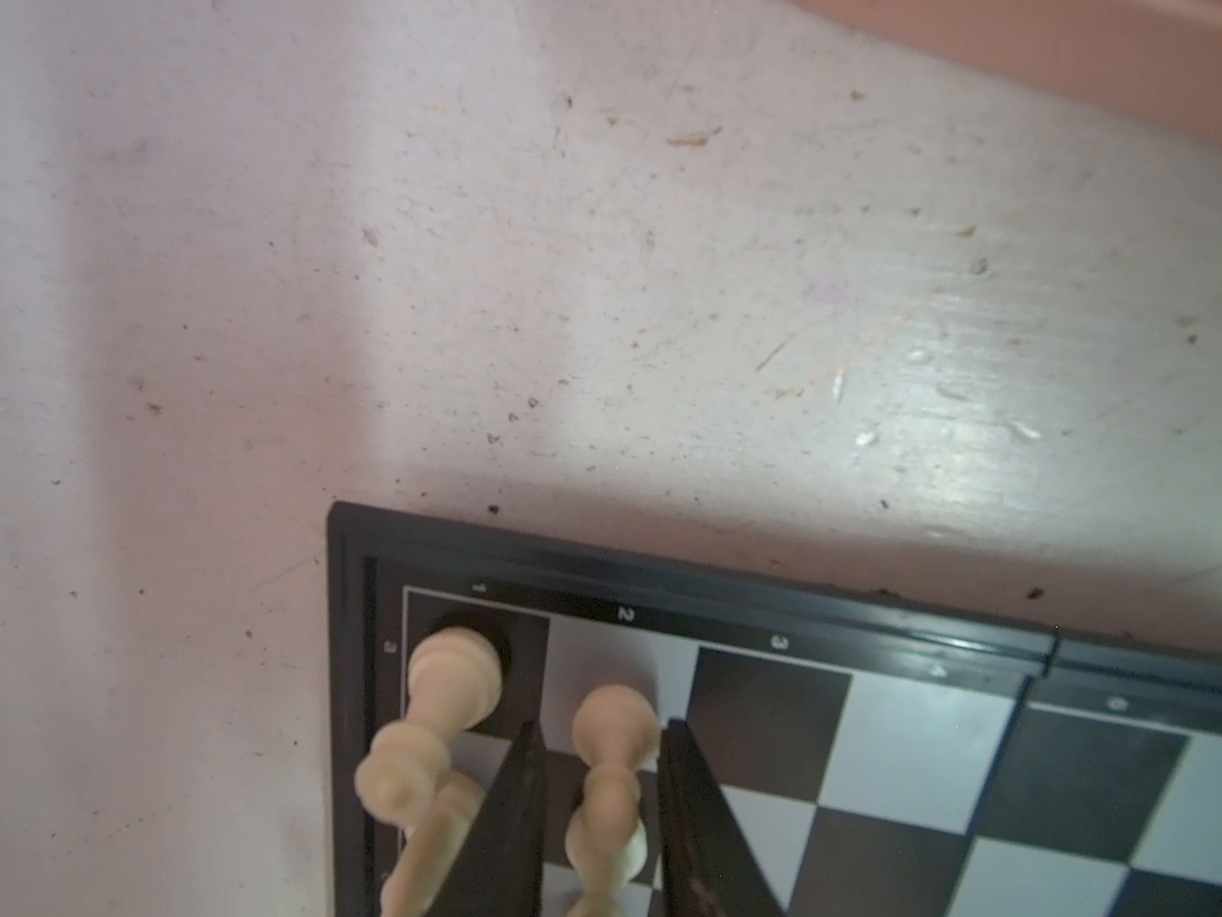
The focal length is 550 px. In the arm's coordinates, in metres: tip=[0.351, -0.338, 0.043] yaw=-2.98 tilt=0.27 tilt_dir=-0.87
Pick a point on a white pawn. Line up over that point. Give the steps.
White pawn: pixel (452, 674)
Going straight down, the gripper lands at: (591, 764)
Error right in the image ≈ -0.024 m
Error up in the image ≈ 0.013 m
Image right, in the arm's axes = (cos(yaw), sin(yaw)) = (cos(-2.98), sin(-2.98)) = (-0.987, -0.161)
Image up, in the arm's axes = (-sin(yaw), cos(yaw)) = (0.161, -0.987)
Move = error right · image right + error up · image up = -0.024 · (-0.987, -0.161) + 0.013 · (0.161, -0.987) = (0.026, -0.009) m
Target = tip + move = (0.351, -0.338) + (0.026, -0.009) = (0.377, -0.347) m
Distance to move = √(0.026² + (-0.009)²) = 0.028 m
Lined up already (within 0.02 m)? 0.028 ≥ 0.02, so no
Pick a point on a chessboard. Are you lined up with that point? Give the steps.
Chessboard: pixel (983, 780)
Going straight down, the gripper lands at: (591, 764)
Error right in the image ≈ 0.070 m
Error up in the image ≈ -0.007 m
Image right, in the arm's axes = (cos(yaw), sin(yaw)) = (cos(-2.98), sin(-2.98)) = (-0.987, -0.161)
Image up, in the arm's axes = (-sin(yaw), cos(yaw)) = (0.161, -0.987)
Move = error right · image right + error up · image up = 0.070 · (-0.987, -0.161) + (-0.007) · (0.161, -0.987) = (-0.070, -0.004) m
Target = tip + move = (0.351, -0.338) + (-0.070, -0.004) = (0.281, -0.342) m
Distance to move = √((-0.070)² + (-0.004)²) = 0.070 m
Lined up (within 0.02 m)? 0.070 ≥ 0.02, so no
